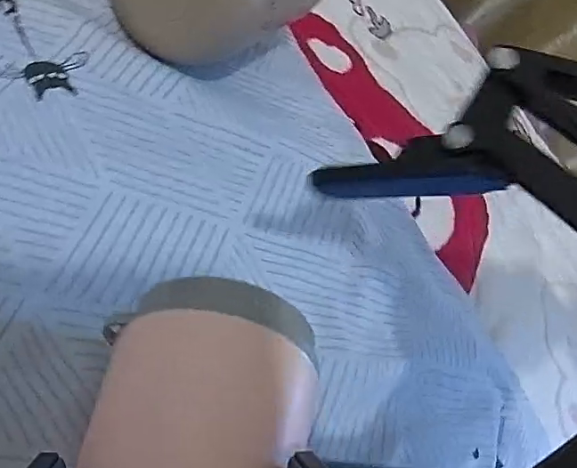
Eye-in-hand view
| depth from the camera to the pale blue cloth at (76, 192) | 9 in. |
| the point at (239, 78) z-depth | 13 in. |
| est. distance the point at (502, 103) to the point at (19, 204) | 6 in. |
